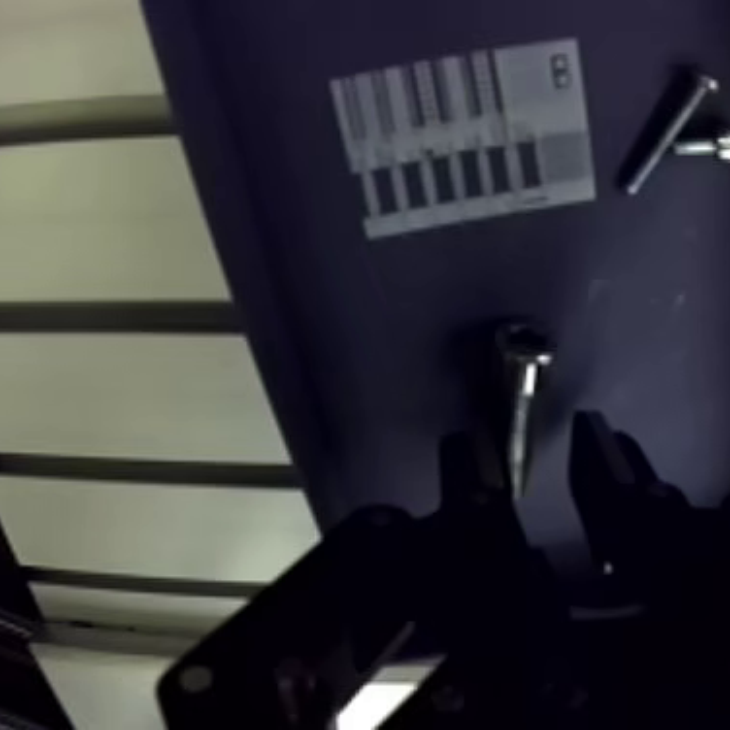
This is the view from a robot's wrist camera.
Which sits further from the lens, the small silver bolt or the tray?
[1] the tray [2] the small silver bolt
[1] the tray
Longest side of the white label — how long?
[1] 29 mm [2] 51 mm [3] 16 mm [4] 90 mm
[2] 51 mm
What's the distance to the long dark screw from the camera position?
[1] 70 mm [2] 143 mm [3] 290 mm [4] 35 mm
[2] 143 mm
